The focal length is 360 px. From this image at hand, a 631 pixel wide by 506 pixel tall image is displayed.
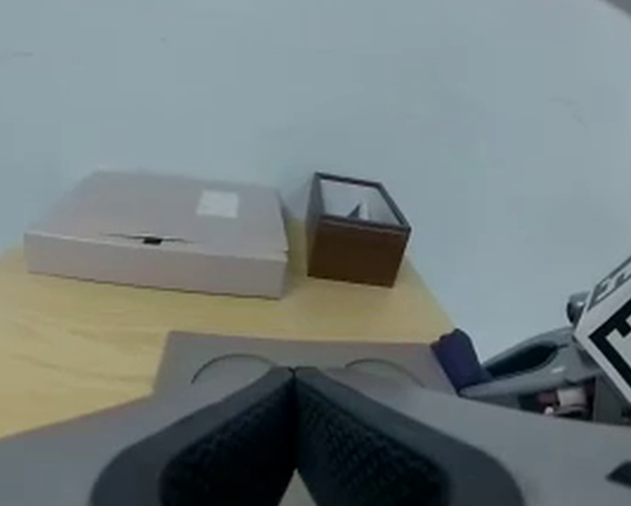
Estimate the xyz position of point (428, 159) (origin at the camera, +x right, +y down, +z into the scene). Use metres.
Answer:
(0.211, -0.168, 0.629)

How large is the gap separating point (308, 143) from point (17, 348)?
19.81 inches

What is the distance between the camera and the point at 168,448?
67mm

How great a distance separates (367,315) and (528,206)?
1.629 feet

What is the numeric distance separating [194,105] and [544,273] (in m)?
0.851

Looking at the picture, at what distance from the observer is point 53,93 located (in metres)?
0.487

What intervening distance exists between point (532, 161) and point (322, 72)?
465 millimetres

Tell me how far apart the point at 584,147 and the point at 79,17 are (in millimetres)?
1018

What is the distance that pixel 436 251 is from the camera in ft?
2.376

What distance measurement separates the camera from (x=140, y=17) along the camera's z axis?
0.456 m

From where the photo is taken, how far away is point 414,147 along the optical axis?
2.019ft

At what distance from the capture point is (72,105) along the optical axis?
1.648 ft

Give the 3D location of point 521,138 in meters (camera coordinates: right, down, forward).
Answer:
(0.408, -0.215, 0.630)

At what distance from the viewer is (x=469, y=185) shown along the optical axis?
0.664 meters

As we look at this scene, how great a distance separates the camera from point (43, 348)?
28.6 centimetres

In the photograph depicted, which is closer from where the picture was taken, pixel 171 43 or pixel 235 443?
pixel 235 443

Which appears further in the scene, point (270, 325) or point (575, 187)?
point (575, 187)

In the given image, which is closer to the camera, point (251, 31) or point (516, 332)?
point (251, 31)

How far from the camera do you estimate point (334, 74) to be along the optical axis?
0.540 meters

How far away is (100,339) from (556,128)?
0.839 metres

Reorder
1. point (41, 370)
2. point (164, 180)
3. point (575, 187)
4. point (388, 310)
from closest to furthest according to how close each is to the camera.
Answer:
point (41, 370) < point (388, 310) < point (164, 180) < point (575, 187)

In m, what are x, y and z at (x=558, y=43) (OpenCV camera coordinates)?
(0.481, -0.386, 0.548)

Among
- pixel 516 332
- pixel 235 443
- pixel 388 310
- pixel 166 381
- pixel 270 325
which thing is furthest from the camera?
pixel 516 332
